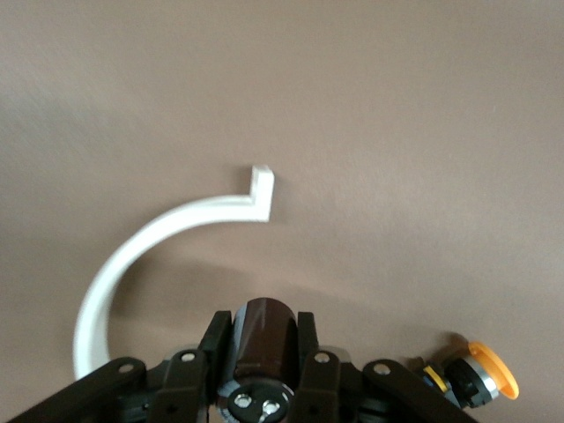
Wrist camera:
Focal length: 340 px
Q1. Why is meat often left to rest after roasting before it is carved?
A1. Resting helps the meat keep more of its juices when it is cut.

Q2. Please report the distance between the lens and the surface at x=545, y=64.
A2. ~225 mm

Q3. I'd like the distance from the camera to the surface at x=100, y=352.
A3. ~175 mm

Q4. Which one is less deep in the scene, the surface at x=384, y=404 or the capacitor at x=263, y=338?
A4. the surface at x=384, y=404

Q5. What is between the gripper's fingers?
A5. The gripper has a dark brown cylinder with two screws on its end between its fingers.

Q6. What is the distance between the camera and the surface at x=335, y=256?
A6. ~212 mm

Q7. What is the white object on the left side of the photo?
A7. It is a curved white strip, shaped like a hook, with a short bent end.

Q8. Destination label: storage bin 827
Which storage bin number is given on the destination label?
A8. The label gives storage bin 827.

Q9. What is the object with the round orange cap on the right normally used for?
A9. It looks like a panel push button, which is pressed to switch or control a machine.

